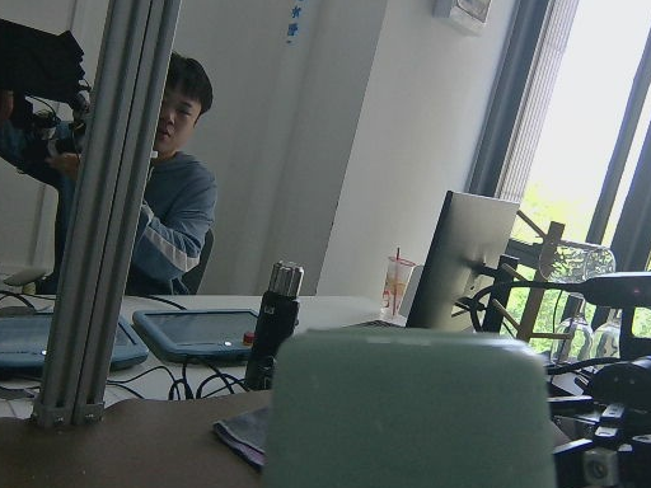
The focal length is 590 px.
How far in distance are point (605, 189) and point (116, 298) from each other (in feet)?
4.00

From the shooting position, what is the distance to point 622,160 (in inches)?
55.54

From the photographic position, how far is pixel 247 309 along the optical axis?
1.48 m

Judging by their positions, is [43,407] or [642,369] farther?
[43,407]

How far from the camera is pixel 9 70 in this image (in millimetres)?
1082

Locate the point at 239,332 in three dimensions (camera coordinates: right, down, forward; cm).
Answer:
(-18.8, 19.4, 130.9)

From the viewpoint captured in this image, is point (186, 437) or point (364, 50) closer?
point (186, 437)

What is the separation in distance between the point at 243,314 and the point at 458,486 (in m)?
1.33

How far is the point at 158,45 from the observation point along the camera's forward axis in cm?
60.9

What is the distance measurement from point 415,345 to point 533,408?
0.106 ft

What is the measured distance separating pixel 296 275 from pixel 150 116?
523 mm

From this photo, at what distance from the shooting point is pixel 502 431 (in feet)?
0.44

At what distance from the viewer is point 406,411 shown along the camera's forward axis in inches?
5.26

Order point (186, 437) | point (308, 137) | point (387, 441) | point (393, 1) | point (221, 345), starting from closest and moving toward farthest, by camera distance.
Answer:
point (387, 441) → point (186, 437) → point (221, 345) → point (393, 1) → point (308, 137)

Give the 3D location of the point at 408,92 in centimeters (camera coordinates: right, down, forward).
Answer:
(39.7, -72.3, 280.1)

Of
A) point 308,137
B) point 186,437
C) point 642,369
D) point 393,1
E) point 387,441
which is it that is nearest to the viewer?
point 387,441

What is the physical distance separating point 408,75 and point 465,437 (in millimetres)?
2787

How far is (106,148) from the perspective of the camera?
611mm

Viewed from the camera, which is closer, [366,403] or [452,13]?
[366,403]

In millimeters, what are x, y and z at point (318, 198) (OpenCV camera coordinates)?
(-31, -208, 2731)

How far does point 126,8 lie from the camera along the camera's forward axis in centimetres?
58.4

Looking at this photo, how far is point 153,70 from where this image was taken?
2.013 ft

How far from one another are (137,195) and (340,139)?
209.0 centimetres
